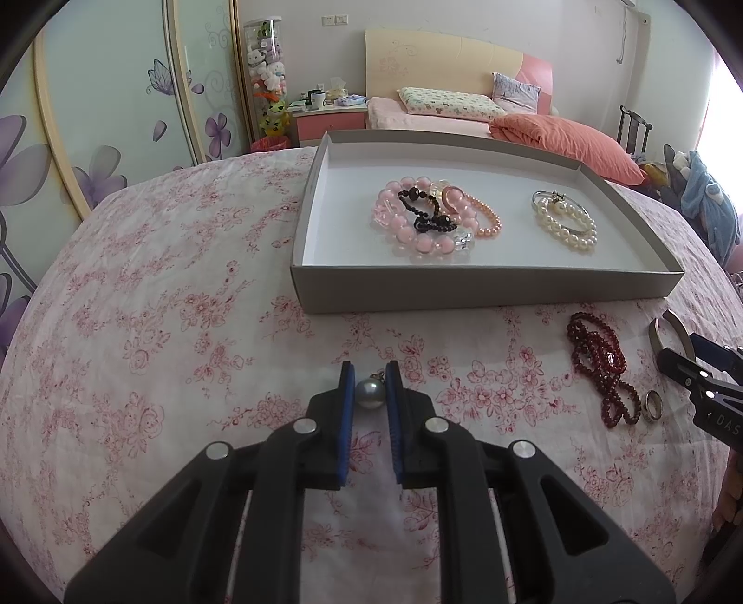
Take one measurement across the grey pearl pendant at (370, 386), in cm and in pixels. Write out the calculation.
Actual span ≈ 1.5 cm
Endpoints: (370, 375), (370, 409)
Span in the image = 409 − 375 = 34 px
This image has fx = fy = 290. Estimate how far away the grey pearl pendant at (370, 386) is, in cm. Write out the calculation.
Depth = focal length × actual span / span in the image = 290 × 1.5 / 34 = 12.8 cm
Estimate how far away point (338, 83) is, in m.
1.527
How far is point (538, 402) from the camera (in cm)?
11.8
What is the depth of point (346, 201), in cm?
22.0
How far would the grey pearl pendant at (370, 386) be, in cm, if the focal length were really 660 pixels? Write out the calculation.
Depth = focal length × actual span / span in the image = 660 × 1.5 / 34 = 29.1 cm
